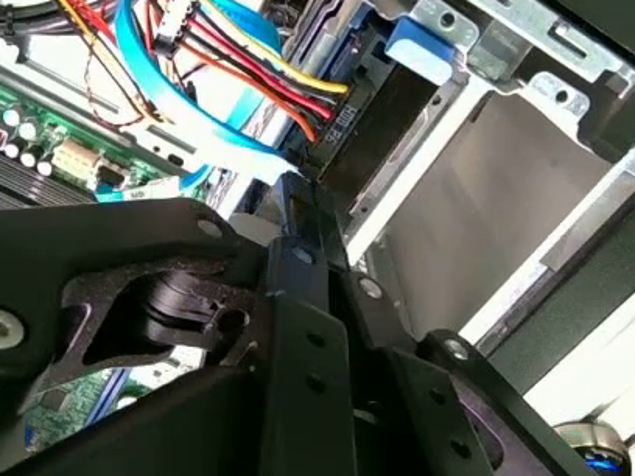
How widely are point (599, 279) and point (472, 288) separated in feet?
0.219

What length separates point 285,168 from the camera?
17.0 cm

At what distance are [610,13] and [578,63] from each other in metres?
0.012

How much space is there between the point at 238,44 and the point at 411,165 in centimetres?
5.7

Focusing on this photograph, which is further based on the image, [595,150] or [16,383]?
[595,150]

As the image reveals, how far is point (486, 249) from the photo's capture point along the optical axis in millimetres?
239

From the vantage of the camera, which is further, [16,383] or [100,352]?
[100,352]

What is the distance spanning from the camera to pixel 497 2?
5.53 inches

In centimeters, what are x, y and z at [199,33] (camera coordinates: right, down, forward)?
(-2.9, -5.1, 15.2)

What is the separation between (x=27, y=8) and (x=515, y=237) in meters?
0.210

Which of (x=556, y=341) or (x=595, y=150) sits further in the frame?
(x=556, y=341)

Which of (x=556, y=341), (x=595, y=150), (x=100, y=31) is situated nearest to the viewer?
(x=595, y=150)

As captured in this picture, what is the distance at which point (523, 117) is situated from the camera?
0.847 ft

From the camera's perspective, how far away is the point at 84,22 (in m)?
0.221

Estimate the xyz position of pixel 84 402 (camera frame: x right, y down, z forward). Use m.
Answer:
(-0.154, 0.109, 0.391)

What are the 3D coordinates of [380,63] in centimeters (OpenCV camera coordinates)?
(1.6, -4.5, 16.1)

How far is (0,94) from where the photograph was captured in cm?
29.4

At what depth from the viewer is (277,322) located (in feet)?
0.308

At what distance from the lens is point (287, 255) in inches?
4.75

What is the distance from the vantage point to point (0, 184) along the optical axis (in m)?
0.312

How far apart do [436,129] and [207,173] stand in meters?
0.122

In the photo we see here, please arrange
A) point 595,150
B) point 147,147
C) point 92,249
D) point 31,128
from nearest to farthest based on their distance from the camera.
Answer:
point 92,249 < point 595,150 < point 31,128 < point 147,147

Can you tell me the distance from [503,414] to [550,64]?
0.091 m
